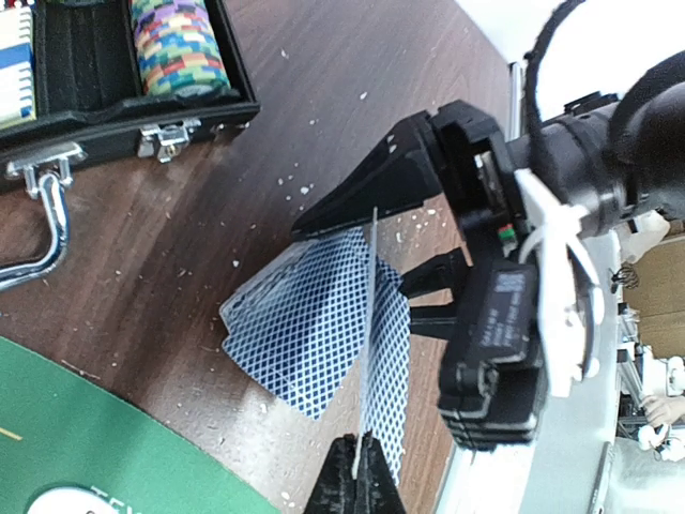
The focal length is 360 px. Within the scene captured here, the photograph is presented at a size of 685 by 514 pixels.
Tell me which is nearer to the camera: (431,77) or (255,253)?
(255,253)

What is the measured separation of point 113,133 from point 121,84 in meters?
0.05

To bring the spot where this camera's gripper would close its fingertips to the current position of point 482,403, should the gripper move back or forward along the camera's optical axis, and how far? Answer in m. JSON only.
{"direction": "back", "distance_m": 0.019}

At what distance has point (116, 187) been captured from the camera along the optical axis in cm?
13.8

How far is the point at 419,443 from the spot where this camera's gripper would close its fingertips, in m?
0.15

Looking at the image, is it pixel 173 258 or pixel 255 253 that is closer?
pixel 173 258

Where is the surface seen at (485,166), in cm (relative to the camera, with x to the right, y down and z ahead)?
(5.1, -3.9, 12.8)

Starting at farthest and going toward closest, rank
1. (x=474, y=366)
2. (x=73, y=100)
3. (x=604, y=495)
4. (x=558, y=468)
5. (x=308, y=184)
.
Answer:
(x=604, y=495) > (x=558, y=468) > (x=308, y=184) > (x=73, y=100) > (x=474, y=366)

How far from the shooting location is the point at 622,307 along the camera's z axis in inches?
25.39

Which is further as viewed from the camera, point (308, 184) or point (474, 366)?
point (308, 184)

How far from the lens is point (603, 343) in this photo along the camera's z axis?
0.53 meters

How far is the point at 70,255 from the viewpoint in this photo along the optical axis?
12.1 centimetres

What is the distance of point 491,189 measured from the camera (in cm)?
13.1

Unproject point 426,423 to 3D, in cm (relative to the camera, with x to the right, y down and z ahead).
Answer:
(5.1, 10.8, 23.0)

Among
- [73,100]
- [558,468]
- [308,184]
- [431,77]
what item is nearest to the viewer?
[73,100]

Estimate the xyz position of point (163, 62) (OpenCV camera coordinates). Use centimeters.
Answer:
(-8.0, -8.6, 12.0)

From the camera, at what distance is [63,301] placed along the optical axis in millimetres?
116

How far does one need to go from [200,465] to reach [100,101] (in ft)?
0.58

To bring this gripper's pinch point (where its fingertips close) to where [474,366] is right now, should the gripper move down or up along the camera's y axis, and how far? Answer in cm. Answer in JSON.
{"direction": "up", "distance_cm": 3.0}

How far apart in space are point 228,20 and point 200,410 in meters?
0.19

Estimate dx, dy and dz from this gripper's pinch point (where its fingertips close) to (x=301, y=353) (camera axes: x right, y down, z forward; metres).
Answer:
(-0.024, -0.014, 0.062)

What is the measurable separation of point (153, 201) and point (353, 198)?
0.308 ft

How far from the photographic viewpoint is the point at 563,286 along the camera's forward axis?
84mm

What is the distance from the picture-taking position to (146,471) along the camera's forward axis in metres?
0.12

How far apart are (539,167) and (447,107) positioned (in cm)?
5.2

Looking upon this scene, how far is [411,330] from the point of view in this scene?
0.579 feet

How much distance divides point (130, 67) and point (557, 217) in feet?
0.63
